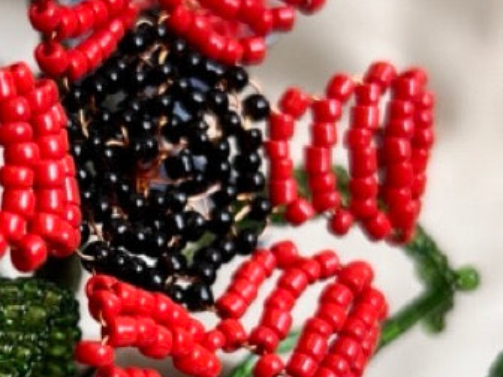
Edge to edge, the black beaded flower center spans 1.8 centimeters.
In real life, the black beaded flower center is about 2.8 centimeters long.
The photo places the beaded flower arrangement at a depth of 31.4 centimeters.
